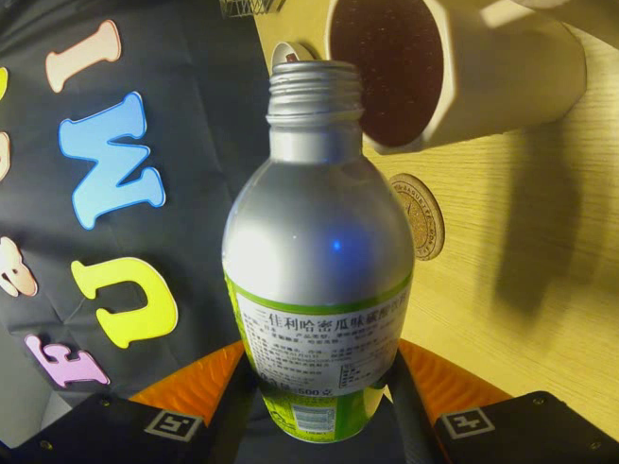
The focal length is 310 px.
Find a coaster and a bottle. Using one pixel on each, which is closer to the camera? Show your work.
Coaster: pixel (416, 197), depth ≈ 30.4 cm
Bottle: pixel (316, 243), depth ≈ 7.8 cm
Comparison: 7.8 < 30.4
Closer to the camera: bottle
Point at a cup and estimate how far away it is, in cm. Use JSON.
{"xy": [471, 63], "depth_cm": 7.0}
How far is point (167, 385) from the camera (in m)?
0.092
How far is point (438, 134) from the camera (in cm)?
9.1
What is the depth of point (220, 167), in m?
0.704
